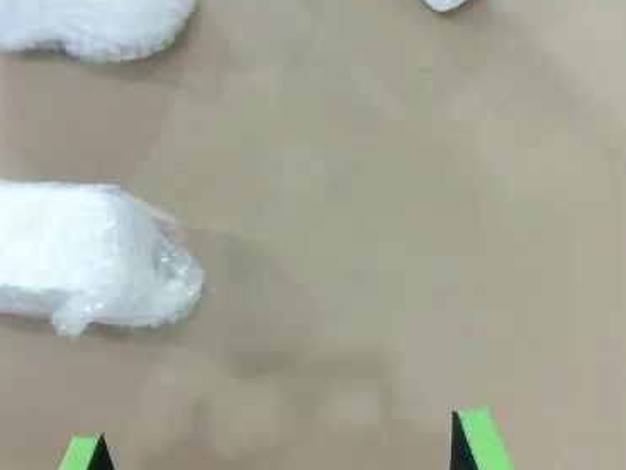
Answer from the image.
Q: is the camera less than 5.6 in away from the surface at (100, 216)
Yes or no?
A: no
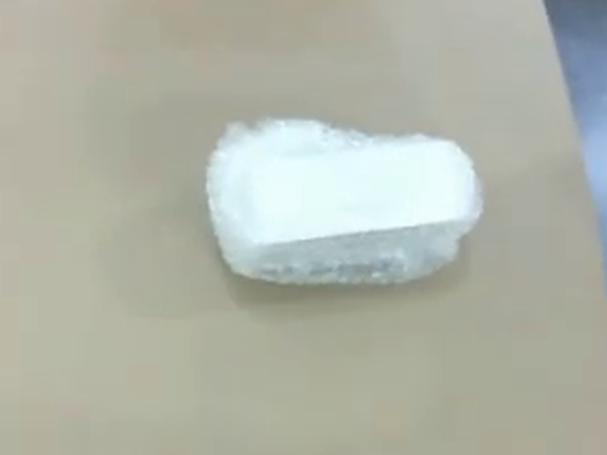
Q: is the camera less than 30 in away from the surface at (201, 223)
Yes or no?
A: yes
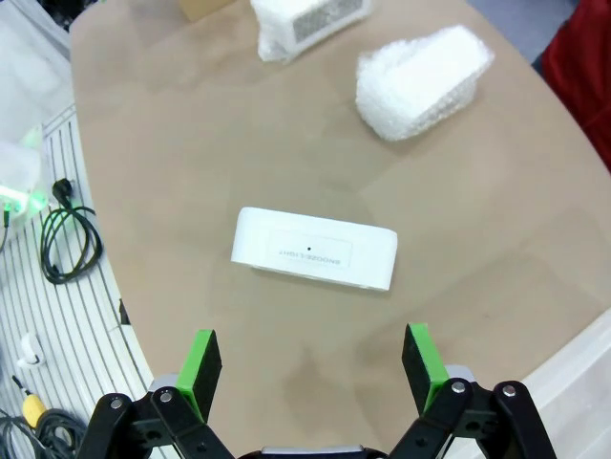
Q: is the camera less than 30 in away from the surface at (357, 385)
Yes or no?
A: yes
